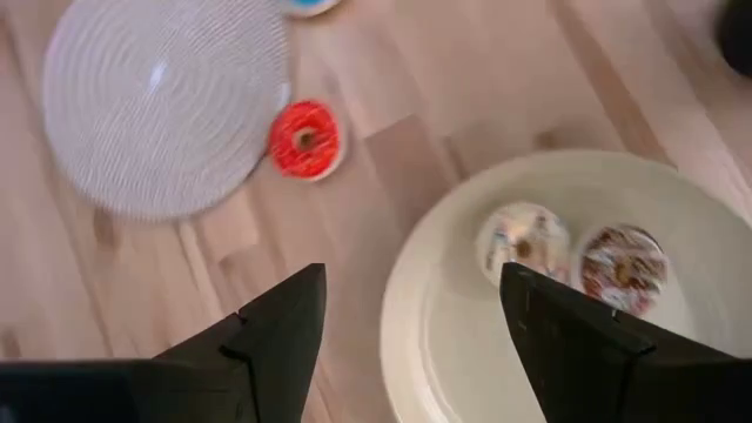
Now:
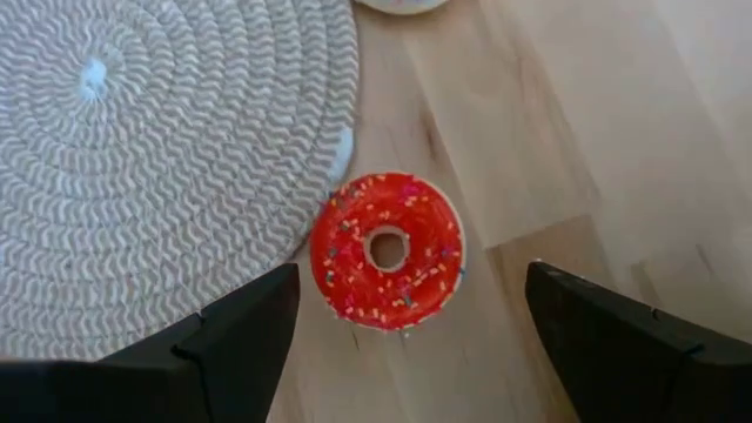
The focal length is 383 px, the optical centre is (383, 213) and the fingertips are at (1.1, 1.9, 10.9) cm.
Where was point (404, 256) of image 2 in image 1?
[315, 143]
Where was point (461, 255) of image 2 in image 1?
[338, 136]
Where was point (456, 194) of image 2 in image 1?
[346, 110]
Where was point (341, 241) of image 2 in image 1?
[281, 137]
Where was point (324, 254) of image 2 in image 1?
[272, 145]
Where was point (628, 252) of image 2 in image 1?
[440, 129]
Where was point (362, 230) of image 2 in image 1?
[291, 131]
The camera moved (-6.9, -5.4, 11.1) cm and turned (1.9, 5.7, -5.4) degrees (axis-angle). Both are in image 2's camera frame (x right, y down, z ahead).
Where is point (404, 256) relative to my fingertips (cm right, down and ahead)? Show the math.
Same point in image 1: (315, 143)
Lens distortion: small
With the camera's turn undone = (315, 143) rotated by (-1.9, -5.7, 5.4) degrees = (282, 147)
Shift in x = 282 - 404 = -122 px
Pixels from centre = 282 - 383 = -101 px
Depth = (focal length · move right - pixels from centre · move ahead) / shift = (383 · (-6.9) - (-101) · 11.1) / (-122) = (-2642.7 - (-1121.1)) / (-122) = -1521.6 / (-122) = 12.5 cm
Right of the camera = (x - centre x) · depth / focal length = (404 - 383) · 12.5 / 383 = 0.7 cm
Down from the camera = (y - centre y) · depth / focal length = (256 - 213) · 12.5 / 383 = 1.4 cm
Offset = (right, down, depth) - fingertips = (0.7, 1.4, 12.5) - (1.1, 1.9, 10.9) = (-0.4, -0.5, 1.6) cm
Between the fingers? no
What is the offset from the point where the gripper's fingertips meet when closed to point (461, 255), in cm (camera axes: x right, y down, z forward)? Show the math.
Same point in image 1: (338, 136)
Lens distortion: small
With the camera's turn undone = (338, 136) rotated by (-1.9, -5.7, 5.4) degrees = (306, 142)
Shift in x = 306 - 461 = -155 px
Pixels from centre = 306 - 383 = -77 px
Depth = (focal length · move right - pixels from centre · move ahead) / shift = (383 · (-6.9) - (-77) · 11.1) / (-155) = (-2642.7 - (-854.7)) / (-155) = -1788 / (-155) = 11.5 cm
Right of the camera = (x - centre x) · depth / focal length = (461 - 383) · 11.5 / 383 = 2.3 cm
Down from the camera = (y - centre y) · depth / focal length = (255 - 213) · 11.5 / 383 = 1.3 cm
Offset = (right, down, depth) - fingertips = (2.3, 1.3, 11.5) - (1.1, 1.9, 10.9) = (1.2, -0.6, 0.6) cm
Between the fingers? maybe
